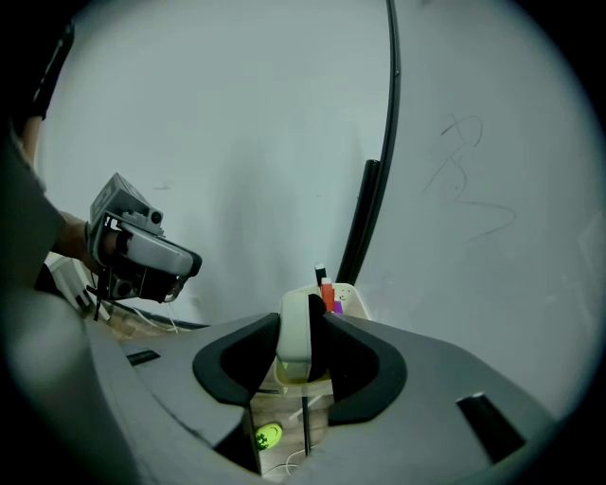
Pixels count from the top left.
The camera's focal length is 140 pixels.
<question>Is it the case that the spot at (258, 118) lies farther from the camera than the spot at (315, 261)? (Y/N)</question>
<answer>N</answer>
<question>how far away is the spot at (184, 192) from the camera in this shot
No need to be exact.</question>
<answer>Around 504mm</answer>
<question>Find the difference in distance from the camera, the spot at (336, 157) versus the spot at (434, 220). No need to be exact.</question>
<answer>Around 462mm</answer>
<question>Out of the spot at (343, 324) and the spot at (271, 271), which is closer in?</question>
<answer>The spot at (343, 324)</answer>
